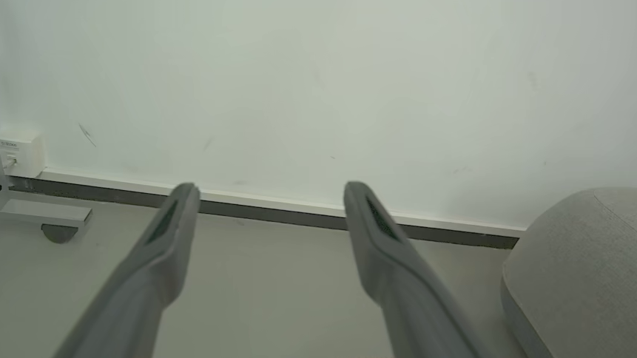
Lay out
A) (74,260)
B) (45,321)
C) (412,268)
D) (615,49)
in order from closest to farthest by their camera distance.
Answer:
(412,268)
(45,321)
(74,260)
(615,49)

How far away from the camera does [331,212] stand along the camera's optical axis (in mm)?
884

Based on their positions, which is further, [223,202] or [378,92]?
[223,202]

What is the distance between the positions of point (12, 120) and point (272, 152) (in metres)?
0.565

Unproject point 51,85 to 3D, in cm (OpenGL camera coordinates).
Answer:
(-53.6, 18.9, -64.6)

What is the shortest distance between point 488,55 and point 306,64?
1.151 feet

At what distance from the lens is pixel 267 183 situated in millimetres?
835

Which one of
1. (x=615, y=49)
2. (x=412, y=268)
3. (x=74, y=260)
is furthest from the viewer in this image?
(x=615, y=49)

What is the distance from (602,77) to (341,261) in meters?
0.653

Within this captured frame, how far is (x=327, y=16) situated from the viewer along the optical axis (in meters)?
0.659

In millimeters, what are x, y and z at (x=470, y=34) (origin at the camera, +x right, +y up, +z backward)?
(282, 272, -711)

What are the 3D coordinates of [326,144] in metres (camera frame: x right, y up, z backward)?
(0.017, 0.075, -0.798)

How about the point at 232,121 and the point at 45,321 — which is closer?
the point at 45,321

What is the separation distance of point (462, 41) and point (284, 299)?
59.8 centimetres

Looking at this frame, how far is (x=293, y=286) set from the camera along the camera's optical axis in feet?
2.426

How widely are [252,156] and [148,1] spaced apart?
0.367 m

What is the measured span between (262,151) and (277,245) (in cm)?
21.9

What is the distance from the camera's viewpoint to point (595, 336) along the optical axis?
0.556 meters

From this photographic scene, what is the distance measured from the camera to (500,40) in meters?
0.725

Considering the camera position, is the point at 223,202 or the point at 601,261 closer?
the point at 601,261

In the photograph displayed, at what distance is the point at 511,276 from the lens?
0.720 m

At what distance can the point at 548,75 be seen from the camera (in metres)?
0.776

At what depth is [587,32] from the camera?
737 millimetres
